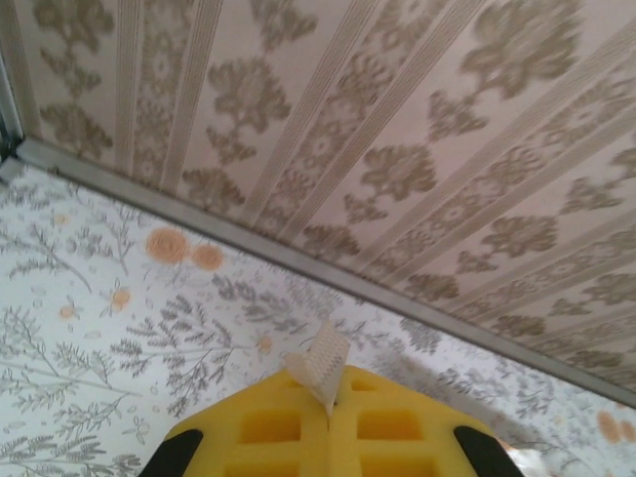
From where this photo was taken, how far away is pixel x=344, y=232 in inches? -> 17.2 inches
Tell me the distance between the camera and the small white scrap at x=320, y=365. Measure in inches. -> 2.9 inches
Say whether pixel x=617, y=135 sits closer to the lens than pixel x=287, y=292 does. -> Yep
